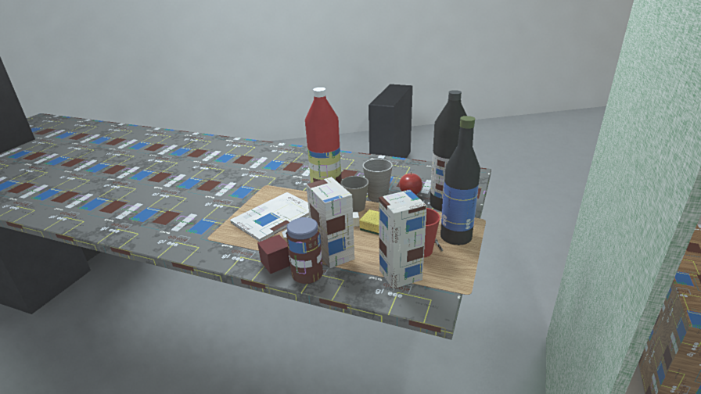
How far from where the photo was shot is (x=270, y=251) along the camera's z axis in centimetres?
96.9

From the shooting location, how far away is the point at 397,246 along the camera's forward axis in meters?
0.879

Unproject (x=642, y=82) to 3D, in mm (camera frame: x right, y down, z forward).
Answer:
(570, -223, 869)

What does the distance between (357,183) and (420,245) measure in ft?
1.193

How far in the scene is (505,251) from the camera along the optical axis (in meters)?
2.097

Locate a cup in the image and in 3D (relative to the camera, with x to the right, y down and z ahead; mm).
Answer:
[357, 193], at (17, -9, 1157)

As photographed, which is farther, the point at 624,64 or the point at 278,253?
the point at 624,64

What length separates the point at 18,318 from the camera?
1.833 meters

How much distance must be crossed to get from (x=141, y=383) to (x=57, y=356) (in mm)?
388

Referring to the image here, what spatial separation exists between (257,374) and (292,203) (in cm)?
70.2

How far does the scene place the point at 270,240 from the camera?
1005 millimetres

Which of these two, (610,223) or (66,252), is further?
(66,252)

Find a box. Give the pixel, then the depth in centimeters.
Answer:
(401, 238), 87.2 centimeters

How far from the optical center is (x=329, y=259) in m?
0.984

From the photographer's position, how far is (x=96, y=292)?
6.405ft

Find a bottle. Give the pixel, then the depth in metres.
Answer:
[461, 188], 0.977 metres

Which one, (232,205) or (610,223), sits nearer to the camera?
(610,223)

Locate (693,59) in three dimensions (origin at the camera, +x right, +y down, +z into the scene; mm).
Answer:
(478, -191, 621)

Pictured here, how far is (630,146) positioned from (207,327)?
154.1 centimetres

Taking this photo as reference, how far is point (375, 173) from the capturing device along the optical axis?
1.186 metres
